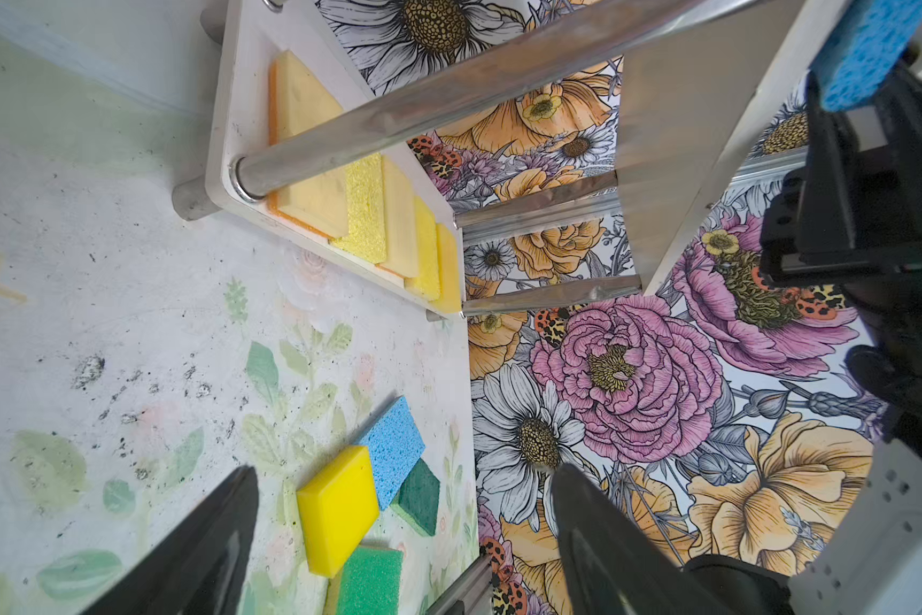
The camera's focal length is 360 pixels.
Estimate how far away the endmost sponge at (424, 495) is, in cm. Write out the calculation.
Real size ≈ 7.4 cm
Opposite edges: (409, 524), (435, 476)
Apparent size = √((435 - 409)² + (524 - 476)²) = 55 px
Depth = focal length · real size / apparent size = 360 · 7.4 / 55 = 48.4 cm
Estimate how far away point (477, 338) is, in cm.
95.2
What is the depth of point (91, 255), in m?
0.208
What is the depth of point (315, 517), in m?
0.310
